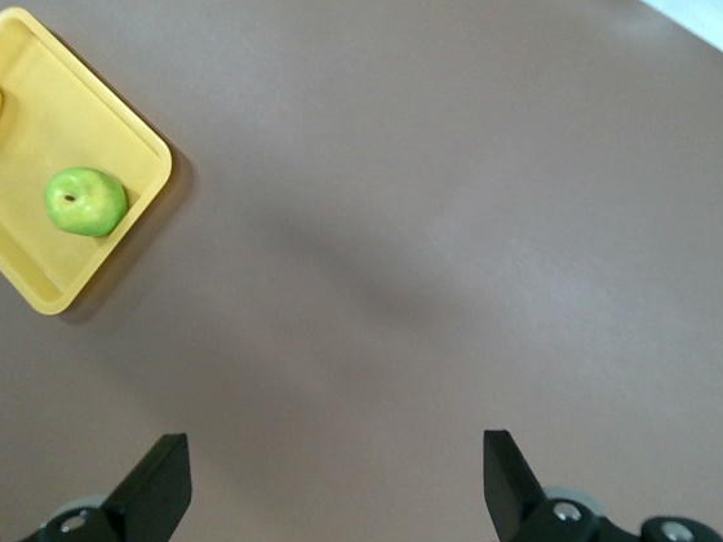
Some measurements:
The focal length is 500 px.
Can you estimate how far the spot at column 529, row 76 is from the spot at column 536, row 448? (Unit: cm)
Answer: 37.9 cm.
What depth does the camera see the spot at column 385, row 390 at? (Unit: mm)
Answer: 539 mm.
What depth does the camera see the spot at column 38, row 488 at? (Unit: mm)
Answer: 645 mm.
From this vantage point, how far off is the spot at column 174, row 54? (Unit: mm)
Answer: 608 mm.
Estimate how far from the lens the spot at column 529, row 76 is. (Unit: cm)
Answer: 50.7 cm.
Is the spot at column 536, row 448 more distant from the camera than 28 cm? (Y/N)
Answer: Y.
